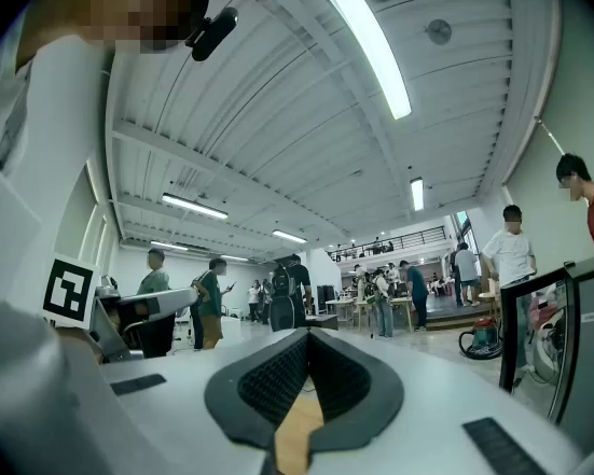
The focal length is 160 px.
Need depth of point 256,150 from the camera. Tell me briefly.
The distance between the lens and point 256,150 is 1.92 metres.
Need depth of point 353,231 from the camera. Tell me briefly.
The distance between the lens and point 353,231 is 4.62 metres.
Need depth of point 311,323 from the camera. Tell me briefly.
The distance between the lens and point 311,323 is 1.93 metres.
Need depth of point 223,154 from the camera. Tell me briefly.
The distance between the lens and point 223,154 is 1.93 metres.
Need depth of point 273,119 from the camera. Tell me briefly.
The distance between the lens and point 273,119 is 1.53 metres.
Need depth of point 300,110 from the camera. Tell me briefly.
The distance between the lens and point 300,110 is 1.44 metres.
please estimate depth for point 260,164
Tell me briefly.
Looking through the camera, point 260,164 is about 2.17 metres away.
